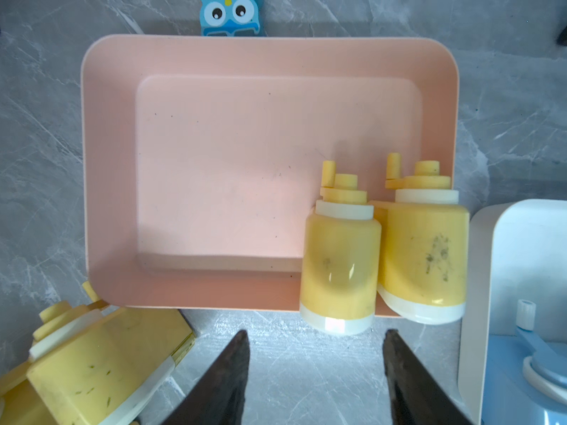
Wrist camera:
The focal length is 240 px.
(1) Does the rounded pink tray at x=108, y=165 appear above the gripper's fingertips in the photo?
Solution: yes
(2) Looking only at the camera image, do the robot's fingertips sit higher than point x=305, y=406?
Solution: yes
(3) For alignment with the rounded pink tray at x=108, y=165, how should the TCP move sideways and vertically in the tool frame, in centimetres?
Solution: left: 17.0 cm; up: 3.0 cm
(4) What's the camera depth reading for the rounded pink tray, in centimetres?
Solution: about 19.3 cm
